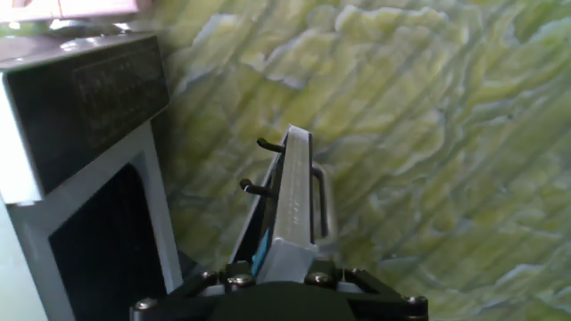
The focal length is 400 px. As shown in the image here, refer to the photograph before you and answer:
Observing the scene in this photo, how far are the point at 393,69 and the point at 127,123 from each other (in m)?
0.29

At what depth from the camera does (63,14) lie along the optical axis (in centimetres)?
38.4

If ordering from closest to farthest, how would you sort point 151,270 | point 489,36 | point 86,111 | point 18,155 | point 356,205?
point 18,155 → point 86,111 → point 489,36 → point 151,270 → point 356,205

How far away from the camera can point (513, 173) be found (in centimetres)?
50.2

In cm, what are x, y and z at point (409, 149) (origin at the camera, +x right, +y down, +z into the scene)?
(15.0, -0.9, 49.7)

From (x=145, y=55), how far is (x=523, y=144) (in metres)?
0.44

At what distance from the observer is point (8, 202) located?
0.24 metres

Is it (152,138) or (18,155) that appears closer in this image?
(18,155)

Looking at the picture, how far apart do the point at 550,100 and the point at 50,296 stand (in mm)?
531

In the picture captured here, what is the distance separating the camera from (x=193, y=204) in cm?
54.1

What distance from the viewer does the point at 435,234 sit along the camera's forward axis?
53.8cm

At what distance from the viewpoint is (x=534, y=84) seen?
0.46 metres

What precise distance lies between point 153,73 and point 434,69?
0.31 m

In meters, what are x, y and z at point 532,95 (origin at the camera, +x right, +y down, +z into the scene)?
(0.281, -0.070, 0.466)

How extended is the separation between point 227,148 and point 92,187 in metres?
0.19

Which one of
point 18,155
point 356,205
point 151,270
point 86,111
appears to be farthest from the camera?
point 356,205

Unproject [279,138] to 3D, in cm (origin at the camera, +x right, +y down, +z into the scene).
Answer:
(-1.1, -2.2, 50.1)

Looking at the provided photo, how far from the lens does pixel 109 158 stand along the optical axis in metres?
0.38

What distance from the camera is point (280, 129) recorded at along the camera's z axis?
0.50 metres

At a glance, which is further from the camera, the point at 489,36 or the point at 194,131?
the point at 194,131

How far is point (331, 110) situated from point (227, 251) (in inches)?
9.70

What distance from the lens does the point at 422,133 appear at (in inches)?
19.25
